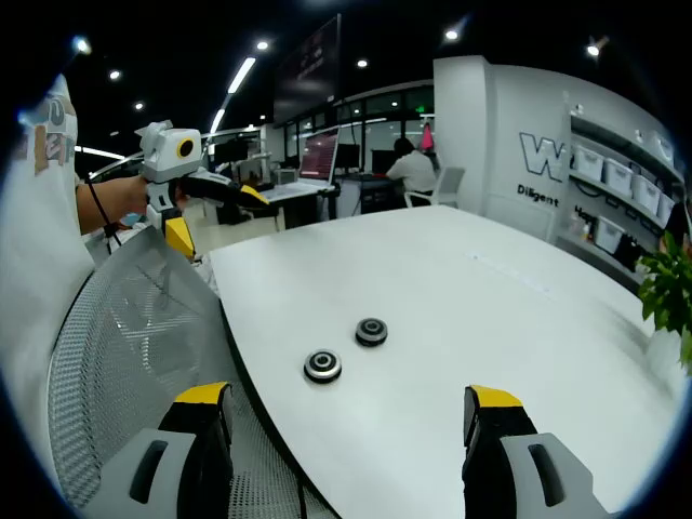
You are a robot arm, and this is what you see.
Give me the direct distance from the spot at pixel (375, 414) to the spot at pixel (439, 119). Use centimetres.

276.3 cm

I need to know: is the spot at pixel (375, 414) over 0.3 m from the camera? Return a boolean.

false

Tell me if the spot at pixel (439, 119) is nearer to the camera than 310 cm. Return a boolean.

true

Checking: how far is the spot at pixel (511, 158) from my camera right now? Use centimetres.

161.9 cm

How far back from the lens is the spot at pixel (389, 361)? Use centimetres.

27.2 cm

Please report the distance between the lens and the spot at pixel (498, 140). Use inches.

63.7 in

